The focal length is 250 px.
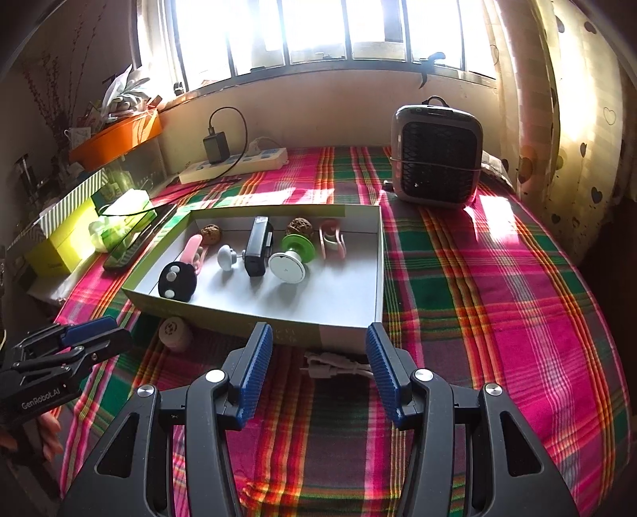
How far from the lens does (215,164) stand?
1.560ft

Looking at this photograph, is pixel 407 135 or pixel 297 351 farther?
pixel 407 135

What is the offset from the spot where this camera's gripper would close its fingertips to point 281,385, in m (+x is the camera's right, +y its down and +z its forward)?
(-0.025, 0.045, 0.023)

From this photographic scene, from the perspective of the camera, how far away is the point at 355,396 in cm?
14.2

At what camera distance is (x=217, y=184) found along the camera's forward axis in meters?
0.422

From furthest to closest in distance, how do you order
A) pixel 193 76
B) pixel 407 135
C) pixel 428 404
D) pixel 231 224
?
pixel 193 76 → pixel 231 224 → pixel 407 135 → pixel 428 404

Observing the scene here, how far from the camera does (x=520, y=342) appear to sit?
0.468 feet

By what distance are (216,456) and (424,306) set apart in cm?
18.2

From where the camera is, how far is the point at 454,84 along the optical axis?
377 millimetres

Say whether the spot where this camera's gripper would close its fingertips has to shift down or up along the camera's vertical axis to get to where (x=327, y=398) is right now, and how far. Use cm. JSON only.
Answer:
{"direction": "down", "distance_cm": 4.9}

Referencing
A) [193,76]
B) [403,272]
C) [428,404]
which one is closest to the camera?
[428,404]

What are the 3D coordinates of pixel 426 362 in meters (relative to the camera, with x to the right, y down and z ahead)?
(0.078, 0.068, 0.151)

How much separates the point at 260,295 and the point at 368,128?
47.8 centimetres

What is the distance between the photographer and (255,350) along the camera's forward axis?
0.094 m

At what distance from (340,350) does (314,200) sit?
0.228 metres

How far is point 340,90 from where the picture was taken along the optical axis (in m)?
0.442

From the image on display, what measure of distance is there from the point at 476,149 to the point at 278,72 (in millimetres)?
457

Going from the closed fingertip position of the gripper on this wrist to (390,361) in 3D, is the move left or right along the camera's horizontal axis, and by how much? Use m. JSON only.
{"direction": "right", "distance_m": 0.027}

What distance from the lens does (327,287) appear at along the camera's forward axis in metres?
0.212

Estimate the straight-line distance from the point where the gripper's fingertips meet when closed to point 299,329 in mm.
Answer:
26

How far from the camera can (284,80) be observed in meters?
0.434

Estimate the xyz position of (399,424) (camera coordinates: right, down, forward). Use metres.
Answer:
(0.026, 0.050, 0.063)

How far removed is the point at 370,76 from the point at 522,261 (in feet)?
1.554

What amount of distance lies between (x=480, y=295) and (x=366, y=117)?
0.471 metres

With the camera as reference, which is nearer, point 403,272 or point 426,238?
point 403,272

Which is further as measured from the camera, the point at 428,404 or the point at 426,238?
the point at 426,238

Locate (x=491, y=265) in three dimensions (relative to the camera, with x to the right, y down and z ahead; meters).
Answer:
(0.183, -0.002, 0.209)
